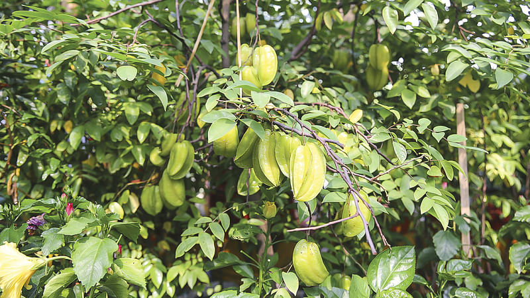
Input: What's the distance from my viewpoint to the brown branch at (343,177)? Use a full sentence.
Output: The distance from the camera to the brown branch at (343,177) comes out to 38in.
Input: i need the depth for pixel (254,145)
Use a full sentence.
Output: From where the picture was taken, pixel (254,145) is about 41in away.
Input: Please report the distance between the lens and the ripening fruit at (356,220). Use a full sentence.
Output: The estimated depth of the ripening fruit at (356,220) from the camera is 41in.
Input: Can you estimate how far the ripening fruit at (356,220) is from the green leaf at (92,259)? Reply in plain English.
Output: Straight-line distance, the green leaf at (92,259) to the ripening fruit at (356,220): 20in.
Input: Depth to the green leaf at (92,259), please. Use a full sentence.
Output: Relative to the camera, the green leaf at (92,259) sits at a depth of 37in.
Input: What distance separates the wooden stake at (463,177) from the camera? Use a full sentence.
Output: The image puts the wooden stake at (463,177) at a depth of 62in.
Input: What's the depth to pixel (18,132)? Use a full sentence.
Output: From where the picture was taken, pixel (18,132) is about 62in away.
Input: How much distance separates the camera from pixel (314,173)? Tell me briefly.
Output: Pixel (314,173) sits 38in from the camera.
